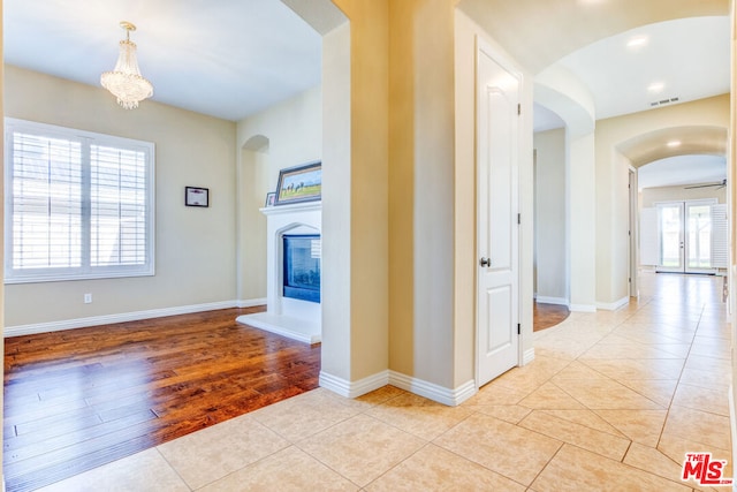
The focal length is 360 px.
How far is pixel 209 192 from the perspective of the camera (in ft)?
18.0

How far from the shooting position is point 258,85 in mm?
4508

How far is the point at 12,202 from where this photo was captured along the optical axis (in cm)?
393

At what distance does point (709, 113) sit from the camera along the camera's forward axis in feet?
15.7

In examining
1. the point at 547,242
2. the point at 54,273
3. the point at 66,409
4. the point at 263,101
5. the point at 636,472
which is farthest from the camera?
the point at 547,242

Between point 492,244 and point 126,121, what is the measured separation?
15.7 ft

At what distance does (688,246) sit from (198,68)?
14126mm

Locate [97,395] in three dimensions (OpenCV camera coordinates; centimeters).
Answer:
(-183, 101, 245)

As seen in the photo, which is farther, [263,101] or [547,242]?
[547,242]

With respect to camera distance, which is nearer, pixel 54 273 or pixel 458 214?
pixel 458 214

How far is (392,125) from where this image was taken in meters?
2.60

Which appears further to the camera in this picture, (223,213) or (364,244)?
(223,213)

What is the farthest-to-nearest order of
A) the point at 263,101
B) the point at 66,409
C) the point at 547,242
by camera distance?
the point at 547,242 → the point at 263,101 → the point at 66,409

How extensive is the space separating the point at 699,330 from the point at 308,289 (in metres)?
4.44

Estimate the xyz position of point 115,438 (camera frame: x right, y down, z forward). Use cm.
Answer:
(-133, 101, 191)

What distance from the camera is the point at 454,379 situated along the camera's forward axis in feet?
7.48

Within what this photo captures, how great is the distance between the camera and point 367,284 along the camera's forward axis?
8.23 ft

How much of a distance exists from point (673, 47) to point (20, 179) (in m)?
6.96

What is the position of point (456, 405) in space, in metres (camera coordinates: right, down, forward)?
(0.55, 0.99, 2.27)

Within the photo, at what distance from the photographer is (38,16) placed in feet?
10.1

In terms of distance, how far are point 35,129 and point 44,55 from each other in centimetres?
84

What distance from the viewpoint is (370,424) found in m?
2.04

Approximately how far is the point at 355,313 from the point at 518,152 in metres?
1.83
